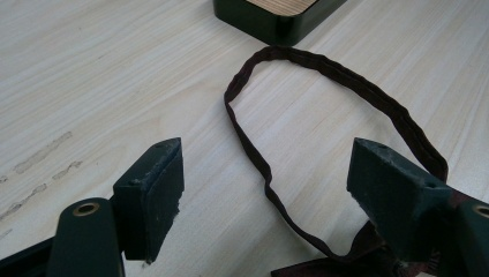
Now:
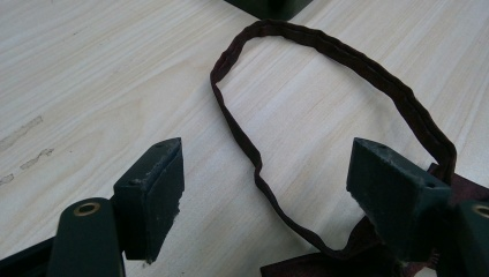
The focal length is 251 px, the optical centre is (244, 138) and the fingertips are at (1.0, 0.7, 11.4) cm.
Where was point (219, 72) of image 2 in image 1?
[232, 93]
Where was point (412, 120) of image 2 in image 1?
[408, 137]
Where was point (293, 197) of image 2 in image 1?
[300, 208]
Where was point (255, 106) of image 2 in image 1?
[264, 124]
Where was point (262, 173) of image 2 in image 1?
[272, 185]
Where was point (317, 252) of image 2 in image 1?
[323, 257]
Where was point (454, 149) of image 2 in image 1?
[446, 164]
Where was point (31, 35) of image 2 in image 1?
[62, 58]
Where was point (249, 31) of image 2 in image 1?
[258, 56]
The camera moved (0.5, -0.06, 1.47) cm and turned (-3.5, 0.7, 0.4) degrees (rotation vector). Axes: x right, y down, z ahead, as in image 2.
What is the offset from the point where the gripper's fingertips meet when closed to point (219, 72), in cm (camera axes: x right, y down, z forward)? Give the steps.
In image 1: (232, 93)
Lens distortion: small
Corrected for the turn = (232, 93) rotated by (3.5, -0.7, -0.4) degrees = (228, 77)
Shift in x = 228 - 219 = 9 px, too small to triangulate
Depth by eye ≈ 17.0 cm
Right of the camera = (x - centre x) * depth / focal length = (219 - 244) * 17.0 / 251 = -1.7 cm
Down from the camera = (y - centre y) * depth / focal length = (72 - 138) * 17.0 / 251 = -4.5 cm
From the fingertips = (right, down, depth) - fingertips = (-1.7, -4.5, 17.0) - (1.0, 0.7, 11.4) = (-2.7, -5.2, 5.6) cm
Between the fingers? no
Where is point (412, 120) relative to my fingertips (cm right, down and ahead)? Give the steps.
In image 1: (408, 137)
Lens distortion: small
Corrected for the turn = (408, 137) rotated by (3.5, -0.7, -0.4) degrees = (404, 121)
Shift in x = 404 - 412 = -8 px, too small to triangulate
Depth by eye ≈ 14.9 cm
Right of the camera = (x - centre x) * depth / focal length = (412 - 244) * 14.9 / 251 = 10.0 cm
Down from the camera = (y - centre y) * depth / focal length = (120 - 138) * 14.9 / 251 = -1.1 cm
From the fingertips = (right, down, depth) - fingertips = (10.0, -1.1, 14.9) - (1.0, 0.7, 11.4) = (9.0, -1.8, 3.5) cm
Between the fingers? no
